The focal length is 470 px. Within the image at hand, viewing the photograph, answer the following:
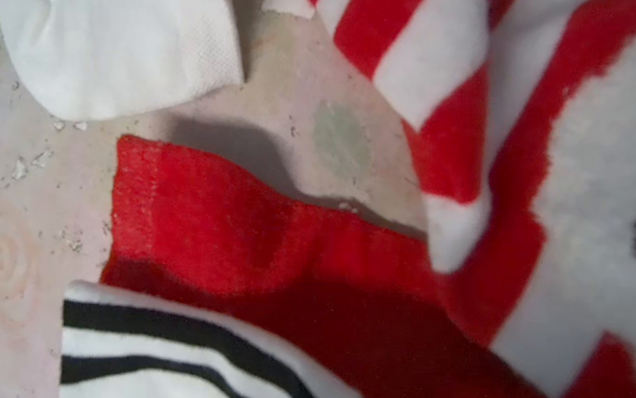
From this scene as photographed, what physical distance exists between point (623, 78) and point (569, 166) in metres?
0.017

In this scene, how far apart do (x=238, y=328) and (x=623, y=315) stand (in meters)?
0.071

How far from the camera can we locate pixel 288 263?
12.1cm

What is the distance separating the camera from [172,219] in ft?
0.409

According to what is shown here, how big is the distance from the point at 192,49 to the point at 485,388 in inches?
3.93

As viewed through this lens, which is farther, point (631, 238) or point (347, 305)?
point (347, 305)

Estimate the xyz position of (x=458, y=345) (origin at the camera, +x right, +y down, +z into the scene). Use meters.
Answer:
(0.031, 0.030, 0.109)

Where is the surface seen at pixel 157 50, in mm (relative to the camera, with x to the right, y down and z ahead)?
(-41, -35, 116)

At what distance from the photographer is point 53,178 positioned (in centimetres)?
15.0

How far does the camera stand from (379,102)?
11.6 centimetres

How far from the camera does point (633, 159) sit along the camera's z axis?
8.4 centimetres

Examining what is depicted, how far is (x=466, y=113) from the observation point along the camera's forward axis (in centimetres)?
8.4

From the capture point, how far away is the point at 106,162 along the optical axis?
143mm

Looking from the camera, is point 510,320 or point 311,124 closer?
point 510,320

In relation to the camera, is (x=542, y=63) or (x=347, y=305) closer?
(x=542, y=63)

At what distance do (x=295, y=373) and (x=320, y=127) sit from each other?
0.055m

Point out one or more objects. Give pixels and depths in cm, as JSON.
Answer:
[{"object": "red sock", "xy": [262, 238], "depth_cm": 12.1}]

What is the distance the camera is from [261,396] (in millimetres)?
100
